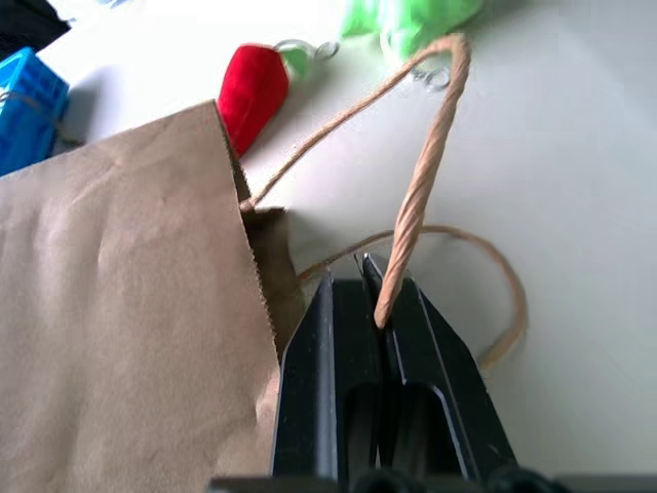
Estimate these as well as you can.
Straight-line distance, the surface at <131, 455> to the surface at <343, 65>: 245 millimeters.
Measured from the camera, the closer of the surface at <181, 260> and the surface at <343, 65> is the surface at <181, 260>.
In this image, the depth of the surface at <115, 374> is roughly 106 millimeters.
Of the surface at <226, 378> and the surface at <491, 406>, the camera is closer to the surface at <491, 406>.
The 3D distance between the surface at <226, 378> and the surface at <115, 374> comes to 33 millimeters.
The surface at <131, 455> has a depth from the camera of 93 millimeters.
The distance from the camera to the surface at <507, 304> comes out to 156 millimeters.
